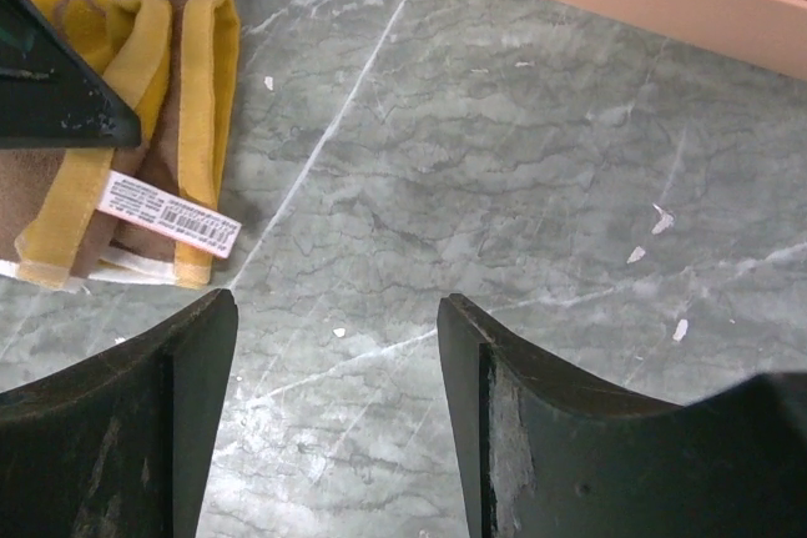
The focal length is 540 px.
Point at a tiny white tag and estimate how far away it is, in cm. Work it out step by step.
Position in the image: (135, 202)
Edge pixels: (105, 190), (235, 240)
Size in the image = √((235 - 105)² + (240 - 190)²) = 139 px
Real size ≈ 5.3 cm
Distance from the camera = focal length · real size / size in the image = 540 · 5.3 / 139 = 20.6 cm
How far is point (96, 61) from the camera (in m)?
0.22
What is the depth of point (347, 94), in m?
0.22
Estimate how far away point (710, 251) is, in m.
0.20
